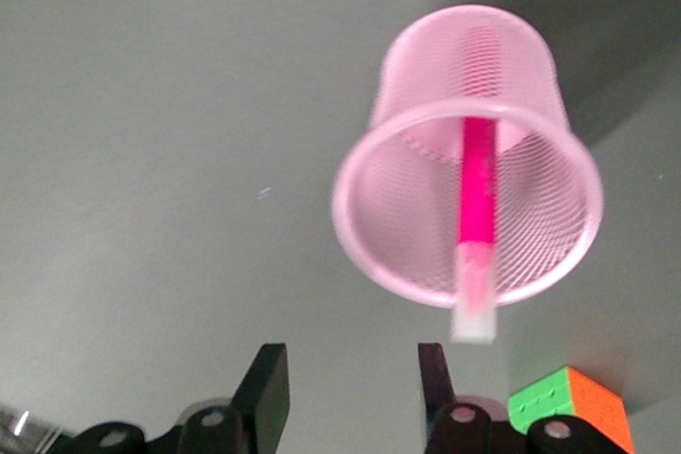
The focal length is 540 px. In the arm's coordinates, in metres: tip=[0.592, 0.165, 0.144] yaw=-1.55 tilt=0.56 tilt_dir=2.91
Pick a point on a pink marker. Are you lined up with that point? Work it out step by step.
Pink marker: pixel (476, 189)
Where the gripper would land: (377, 283)
Error right in the picture ≈ 0.034 m
Error up in the picture ≈ 0.022 m
Picture right, in the arm's axes = (cos(yaw), sin(yaw)) = (cos(-1.55), sin(-1.55)) = (0.021, -1.000)
Picture up, in the arm's axes = (-sin(yaw), cos(yaw)) = (1.000, 0.021)
Move = error right × picture right + error up × picture up = 0.034 × (0.021, -1.000) + 0.022 × (1.000, 0.021) = (0.023, -0.034) m
Target = tip + move = (0.592, 0.165) + (0.023, -0.034) = (0.615, 0.131) m
Length of the move = √(0.023² + (-0.034)²) = 0.041 m
Lined up (within 0.02 m)? 0.041 ≥ 0.02, so no
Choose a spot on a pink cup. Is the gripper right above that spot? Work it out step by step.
Pink cup: pixel (395, 174)
Where the gripper would land: (377, 283)
Error right in the picture ≈ -0.001 m
Error up in the picture ≈ 0.014 m
Picture right, in the arm's axes = (cos(yaw), sin(yaw)) = (cos(-1.55), sin(-1.55)) = (0.021, -1.000)
Picture up, in the arm's axes = (-sin(yaw), cos(yaw)) = (1.000, 0.021)
Move = error right × picture right + error up × picture up = -0.001 × (0.021, -1.000) + 0.014 × (1.000, 0.021) = (0.014, 0.001) m
Target = tip + move = (0.592, 0.165) + (0.014, 0.001) = (0.606, 0.166) m
Length of the move = √(0.014² + 0.001²) = 0.014 m
Lined up (within 0.02 m)? 0.014 < 0.02, so yes
